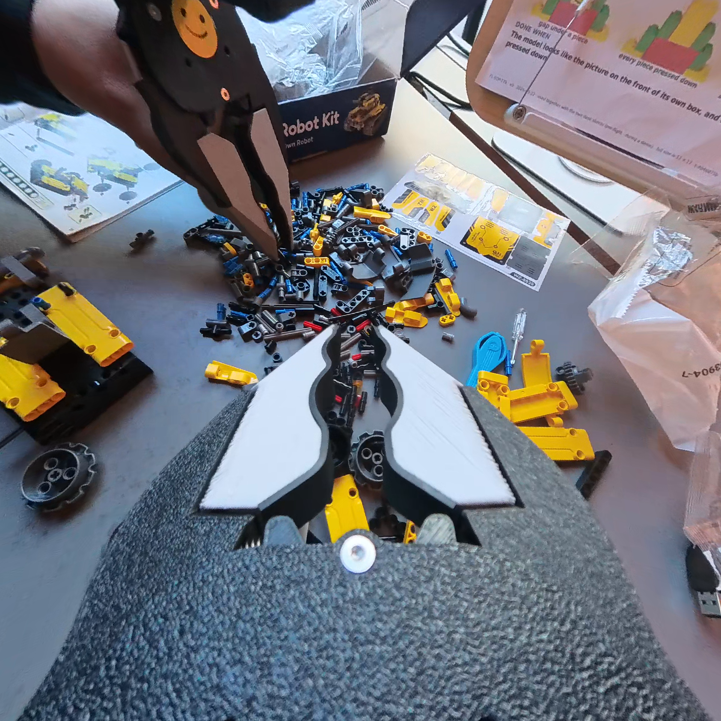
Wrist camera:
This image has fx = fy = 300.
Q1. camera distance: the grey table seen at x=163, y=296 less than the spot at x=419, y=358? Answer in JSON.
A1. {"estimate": false}

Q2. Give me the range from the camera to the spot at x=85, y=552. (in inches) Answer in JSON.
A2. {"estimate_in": 7.1}

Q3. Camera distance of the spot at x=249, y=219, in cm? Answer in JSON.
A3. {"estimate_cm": 23.1}

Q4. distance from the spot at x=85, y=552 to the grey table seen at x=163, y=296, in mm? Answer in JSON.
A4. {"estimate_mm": 186}

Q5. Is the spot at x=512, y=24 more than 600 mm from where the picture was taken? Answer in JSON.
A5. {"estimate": false}

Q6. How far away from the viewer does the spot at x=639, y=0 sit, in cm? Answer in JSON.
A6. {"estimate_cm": 24.7}

